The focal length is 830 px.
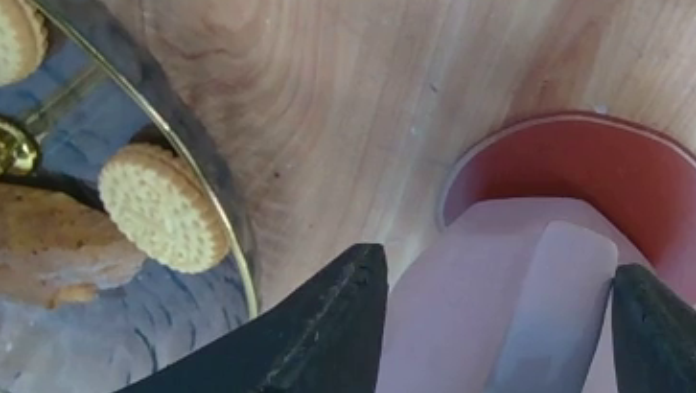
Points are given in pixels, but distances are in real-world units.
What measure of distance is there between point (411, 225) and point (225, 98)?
7.0cm

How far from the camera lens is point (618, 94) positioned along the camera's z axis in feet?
0.661

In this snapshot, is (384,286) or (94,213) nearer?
(384,286)

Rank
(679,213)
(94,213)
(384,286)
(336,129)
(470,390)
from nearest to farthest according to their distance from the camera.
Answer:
(384,286) < (470,390) < (679,213) < (336,129) < (94,213)

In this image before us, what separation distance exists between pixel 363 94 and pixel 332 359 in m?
0.142

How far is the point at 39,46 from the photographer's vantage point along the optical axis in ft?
0.891

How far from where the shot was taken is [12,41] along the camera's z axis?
26.4 centimetres

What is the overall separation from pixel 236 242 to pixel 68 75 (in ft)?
0.283

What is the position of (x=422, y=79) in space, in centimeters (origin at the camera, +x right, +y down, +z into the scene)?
(2.1, -3.2, 22.6)

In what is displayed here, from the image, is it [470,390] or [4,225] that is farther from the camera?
[4,225]

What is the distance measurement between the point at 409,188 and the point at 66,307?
7.21 inches

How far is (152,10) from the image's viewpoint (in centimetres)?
25.3

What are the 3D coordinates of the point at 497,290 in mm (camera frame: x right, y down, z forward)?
(34, 21, 186)

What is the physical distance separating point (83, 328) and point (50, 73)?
0.130 meters

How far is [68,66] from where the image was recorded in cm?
28.2

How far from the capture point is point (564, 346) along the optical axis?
0.512 ft

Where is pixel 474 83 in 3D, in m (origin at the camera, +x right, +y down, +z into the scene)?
(0.034, -0.030, 0.220)

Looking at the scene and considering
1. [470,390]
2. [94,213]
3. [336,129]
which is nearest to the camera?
[470,390]

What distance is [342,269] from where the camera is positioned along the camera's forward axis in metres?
0.128

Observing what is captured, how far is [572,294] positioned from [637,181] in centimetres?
6.2

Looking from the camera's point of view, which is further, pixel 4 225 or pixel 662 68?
pixel 4 225

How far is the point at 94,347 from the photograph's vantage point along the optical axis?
0.376 m

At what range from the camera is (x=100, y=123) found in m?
0.294
